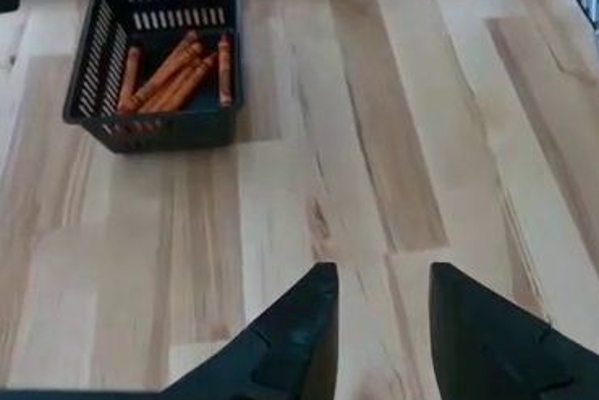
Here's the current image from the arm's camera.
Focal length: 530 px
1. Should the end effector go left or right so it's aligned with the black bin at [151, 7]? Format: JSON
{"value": "left"}
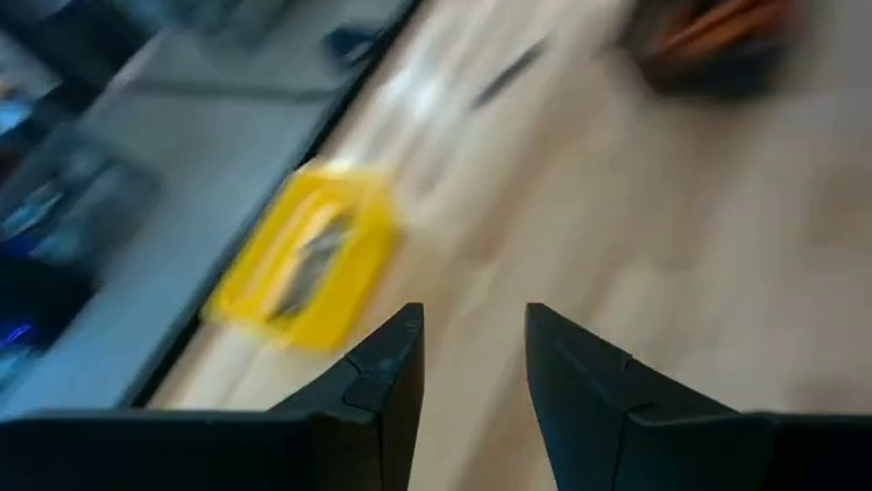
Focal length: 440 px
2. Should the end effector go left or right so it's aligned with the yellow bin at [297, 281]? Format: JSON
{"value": "left"}
